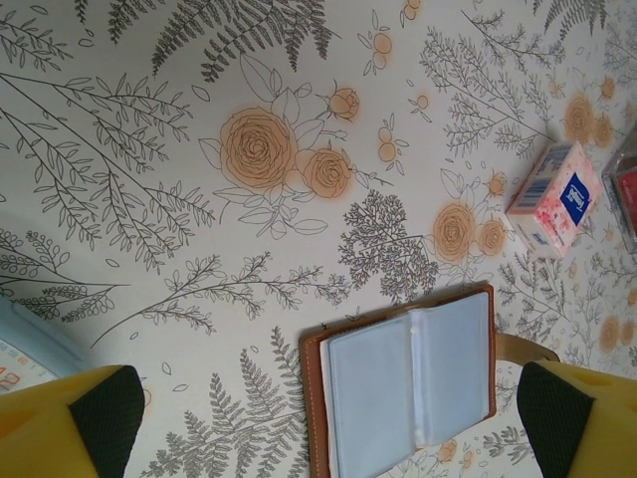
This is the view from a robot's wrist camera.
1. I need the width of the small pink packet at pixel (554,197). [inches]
2.1 in
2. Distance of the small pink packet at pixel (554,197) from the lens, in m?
0.274 m
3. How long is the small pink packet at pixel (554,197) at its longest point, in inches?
3.1 in
